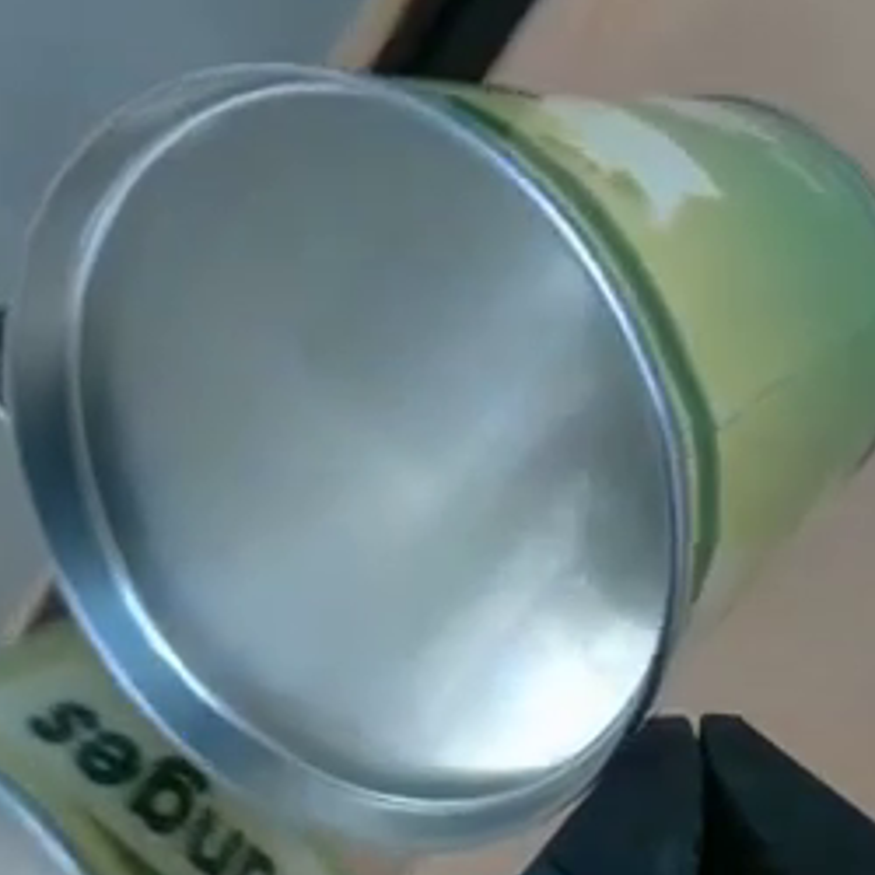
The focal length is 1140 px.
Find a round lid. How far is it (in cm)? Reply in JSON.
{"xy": [337, 400], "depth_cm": 12.5}
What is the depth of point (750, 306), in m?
0.120
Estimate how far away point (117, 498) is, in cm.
13.7
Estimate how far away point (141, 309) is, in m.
0.126
